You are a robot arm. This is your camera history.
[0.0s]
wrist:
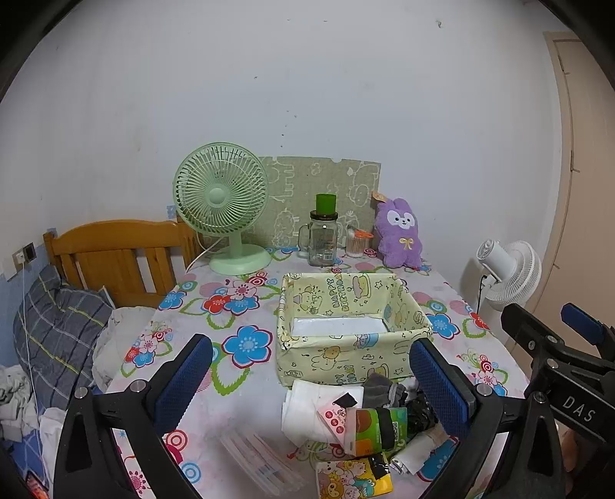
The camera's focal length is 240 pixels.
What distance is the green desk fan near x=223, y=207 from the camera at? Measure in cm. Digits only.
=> 46
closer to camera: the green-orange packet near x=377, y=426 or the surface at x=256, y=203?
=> green-orange packet near x=377, y=426
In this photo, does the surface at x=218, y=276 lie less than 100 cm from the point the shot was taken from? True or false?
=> true
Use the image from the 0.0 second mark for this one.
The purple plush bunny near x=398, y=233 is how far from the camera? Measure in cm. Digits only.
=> 62
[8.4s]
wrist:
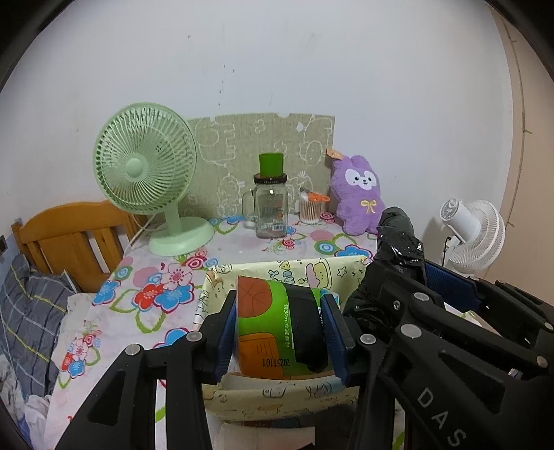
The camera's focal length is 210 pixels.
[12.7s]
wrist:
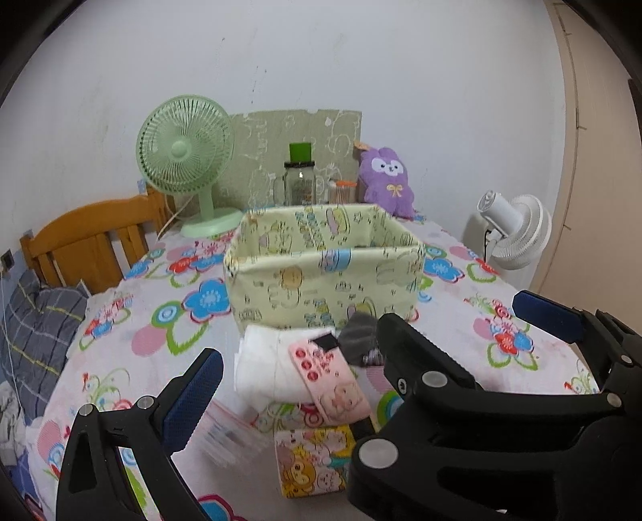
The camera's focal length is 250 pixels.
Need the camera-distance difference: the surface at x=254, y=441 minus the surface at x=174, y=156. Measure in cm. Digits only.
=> -20
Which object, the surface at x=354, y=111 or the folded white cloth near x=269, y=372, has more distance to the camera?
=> surface at x=354, y=111
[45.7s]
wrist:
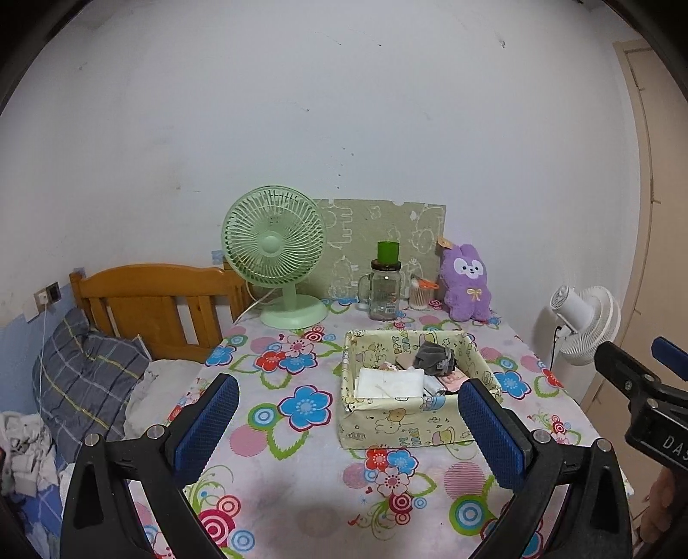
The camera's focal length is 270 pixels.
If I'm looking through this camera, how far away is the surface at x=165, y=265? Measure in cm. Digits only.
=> 70
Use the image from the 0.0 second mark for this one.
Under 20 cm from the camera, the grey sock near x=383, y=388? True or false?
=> false
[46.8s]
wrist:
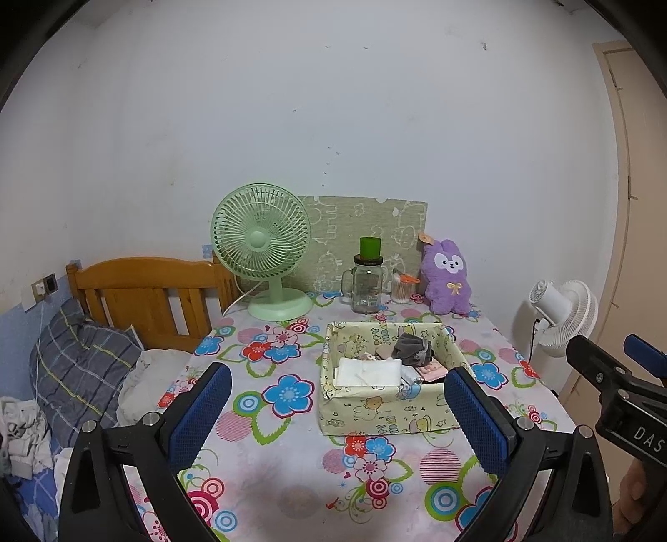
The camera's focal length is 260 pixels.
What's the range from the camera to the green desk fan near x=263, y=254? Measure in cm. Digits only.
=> 50
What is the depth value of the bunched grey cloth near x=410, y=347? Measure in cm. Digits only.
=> 35
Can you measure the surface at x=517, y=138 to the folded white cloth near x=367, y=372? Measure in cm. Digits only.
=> 86
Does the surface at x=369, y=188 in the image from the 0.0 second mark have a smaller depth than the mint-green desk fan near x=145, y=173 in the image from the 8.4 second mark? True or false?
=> false
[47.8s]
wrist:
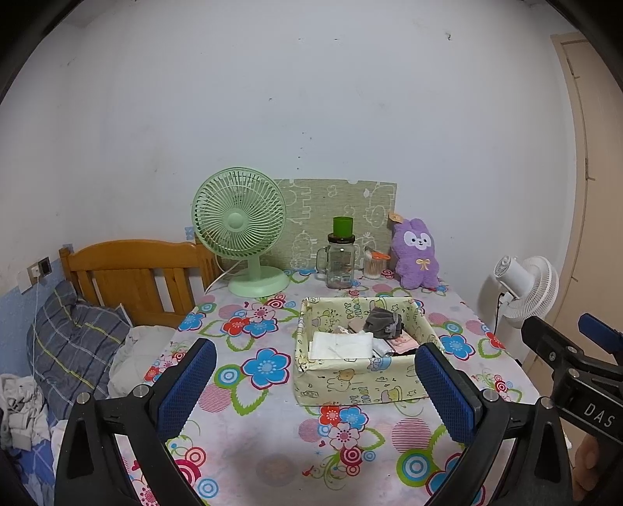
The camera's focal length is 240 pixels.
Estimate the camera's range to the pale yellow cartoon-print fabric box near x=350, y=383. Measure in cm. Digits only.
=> 27
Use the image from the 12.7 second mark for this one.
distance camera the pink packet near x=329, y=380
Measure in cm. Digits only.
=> 19
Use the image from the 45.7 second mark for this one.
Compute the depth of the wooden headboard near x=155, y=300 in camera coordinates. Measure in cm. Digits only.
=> 74
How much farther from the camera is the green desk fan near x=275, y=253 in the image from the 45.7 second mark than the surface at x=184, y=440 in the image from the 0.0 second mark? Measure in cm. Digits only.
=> 29
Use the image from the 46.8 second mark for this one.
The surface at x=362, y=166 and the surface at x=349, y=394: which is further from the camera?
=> surface at x=362, y=166
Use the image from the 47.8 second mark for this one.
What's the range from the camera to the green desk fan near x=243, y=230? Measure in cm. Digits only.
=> 49
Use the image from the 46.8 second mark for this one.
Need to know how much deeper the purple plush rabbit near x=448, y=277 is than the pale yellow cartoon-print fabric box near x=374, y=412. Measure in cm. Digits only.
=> 35
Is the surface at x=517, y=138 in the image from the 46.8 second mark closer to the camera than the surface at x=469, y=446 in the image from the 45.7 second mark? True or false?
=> false
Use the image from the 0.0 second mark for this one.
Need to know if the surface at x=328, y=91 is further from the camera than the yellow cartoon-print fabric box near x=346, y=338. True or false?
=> true
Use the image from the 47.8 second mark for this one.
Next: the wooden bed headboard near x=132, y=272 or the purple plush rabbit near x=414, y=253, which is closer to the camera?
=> purple plush rabbit
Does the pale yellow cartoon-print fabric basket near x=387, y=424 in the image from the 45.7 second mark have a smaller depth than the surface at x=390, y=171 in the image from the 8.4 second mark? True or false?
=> true
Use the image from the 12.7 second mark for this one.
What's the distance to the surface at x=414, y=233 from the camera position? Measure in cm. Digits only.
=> 51
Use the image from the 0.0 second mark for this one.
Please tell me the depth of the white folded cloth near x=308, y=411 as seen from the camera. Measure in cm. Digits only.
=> 23
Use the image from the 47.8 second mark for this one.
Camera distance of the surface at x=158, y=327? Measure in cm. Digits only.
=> 57
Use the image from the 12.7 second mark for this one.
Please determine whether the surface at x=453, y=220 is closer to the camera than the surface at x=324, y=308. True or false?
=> false
